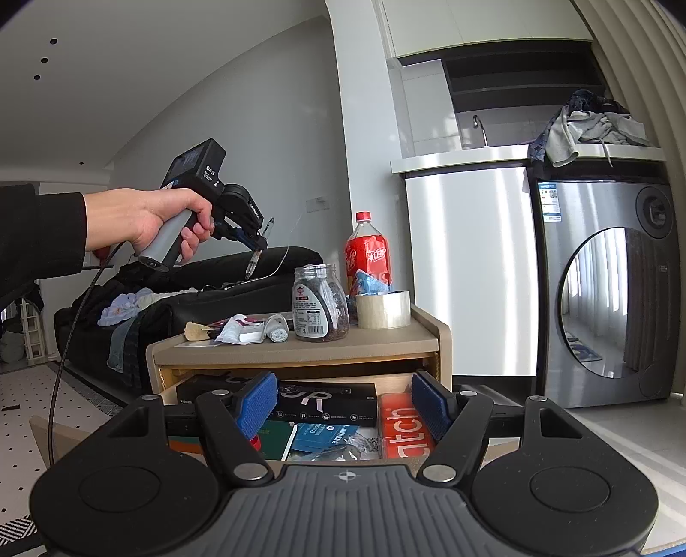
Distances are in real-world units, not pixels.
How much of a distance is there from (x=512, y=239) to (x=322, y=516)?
112.3 centimetres

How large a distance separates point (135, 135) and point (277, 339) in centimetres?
399.4

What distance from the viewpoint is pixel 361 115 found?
1264 millimetres

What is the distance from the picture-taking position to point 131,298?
5.637 feet

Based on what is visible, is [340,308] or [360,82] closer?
[340,308]

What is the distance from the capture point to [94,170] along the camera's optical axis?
324.4 centimetres

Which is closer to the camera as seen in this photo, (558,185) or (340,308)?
(340,308)

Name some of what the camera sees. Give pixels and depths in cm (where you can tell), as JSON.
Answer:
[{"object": "orange box", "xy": [403, 429], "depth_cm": 33.4}, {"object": "black box", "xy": [326, 396], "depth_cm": 38.9}, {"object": "open drawer", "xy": [64, 438]}]

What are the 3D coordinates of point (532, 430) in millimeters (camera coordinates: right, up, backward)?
(47, -32, -65)

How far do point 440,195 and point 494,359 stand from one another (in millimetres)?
625

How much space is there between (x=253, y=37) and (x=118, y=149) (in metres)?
2.545

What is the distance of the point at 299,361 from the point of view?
42.0 centimetres

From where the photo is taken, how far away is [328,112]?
1.832 m

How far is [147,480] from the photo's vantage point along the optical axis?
0.153 ft

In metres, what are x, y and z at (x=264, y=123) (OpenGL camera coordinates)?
(-0.598, 1.347, -2.055)

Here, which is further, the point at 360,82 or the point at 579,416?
the point at 360,82

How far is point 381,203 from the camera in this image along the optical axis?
128.3 centimetres

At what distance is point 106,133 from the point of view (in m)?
2.545
